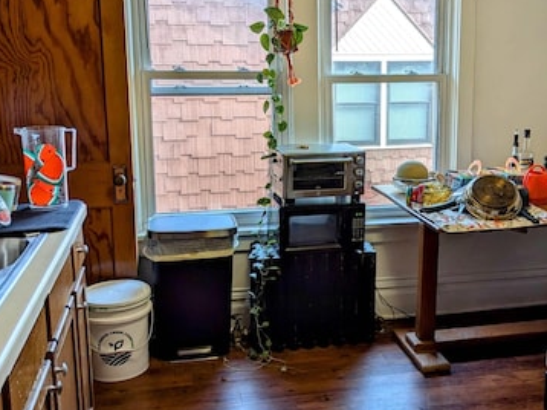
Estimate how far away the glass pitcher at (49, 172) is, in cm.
236.3
